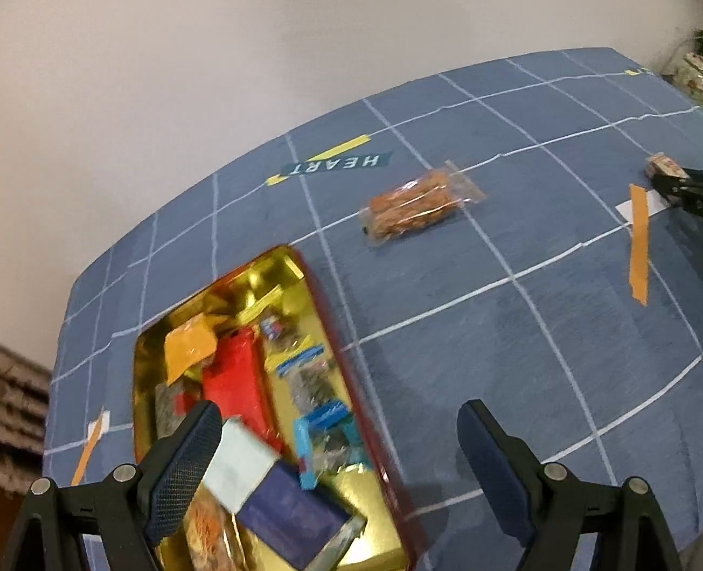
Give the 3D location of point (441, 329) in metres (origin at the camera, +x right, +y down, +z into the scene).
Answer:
(0.062, 0.030, 0.223)

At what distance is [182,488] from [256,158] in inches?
17.96

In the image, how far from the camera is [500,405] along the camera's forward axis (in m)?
0.181

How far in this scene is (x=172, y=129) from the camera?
397 millimetres

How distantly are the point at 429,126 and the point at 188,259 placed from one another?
332mm

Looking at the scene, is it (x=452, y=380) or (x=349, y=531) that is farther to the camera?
(x=452, y=380)

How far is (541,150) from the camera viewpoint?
28.1 cm

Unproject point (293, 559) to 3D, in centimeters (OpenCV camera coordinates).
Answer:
(-3.4, 16.6, 14.9)

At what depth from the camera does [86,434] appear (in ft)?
0.935

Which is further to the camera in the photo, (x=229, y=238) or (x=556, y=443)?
(x=229, y=238)

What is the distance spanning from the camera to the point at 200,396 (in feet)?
0.816

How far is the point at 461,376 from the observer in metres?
0.200

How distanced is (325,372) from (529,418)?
5.43 inches

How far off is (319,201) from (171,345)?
0.668 feet

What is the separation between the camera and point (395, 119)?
15.12 inches

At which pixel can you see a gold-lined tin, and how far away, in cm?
(374, 567), 14.9 cm

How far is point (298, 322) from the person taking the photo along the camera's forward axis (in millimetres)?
267

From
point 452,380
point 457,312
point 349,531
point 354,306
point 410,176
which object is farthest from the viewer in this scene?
point 410,176
